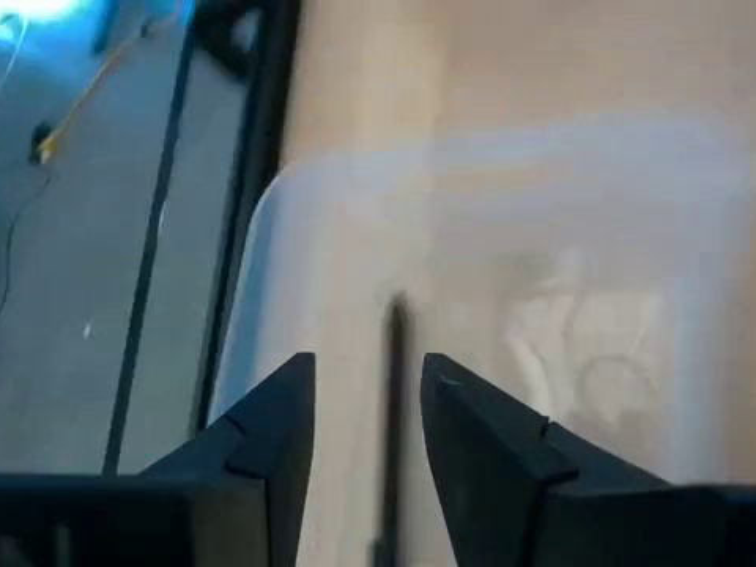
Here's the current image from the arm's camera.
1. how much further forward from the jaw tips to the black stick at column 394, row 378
10.6 centimeters.
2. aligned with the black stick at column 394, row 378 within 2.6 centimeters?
No.
